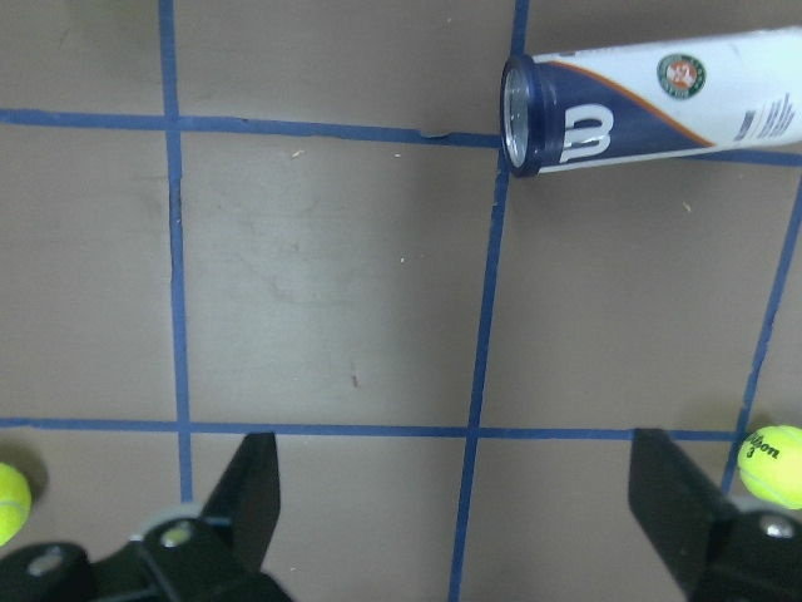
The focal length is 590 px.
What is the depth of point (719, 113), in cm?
36.6
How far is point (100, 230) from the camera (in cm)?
42.9
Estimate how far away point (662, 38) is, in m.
0.421
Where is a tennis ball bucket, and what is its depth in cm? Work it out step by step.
Position in the image: (703, 94)
Opposite edges: (647, 44), (659, 157)
Span in pixels = sqrt((659 - 647)^2 + (157 - 44)^2) = 114 px
Actual span ≈ 7.1 cm
Distance from the camera = focal length * actual span / span in pixels = 590 * 7.1 / 114 = 36.7 cm
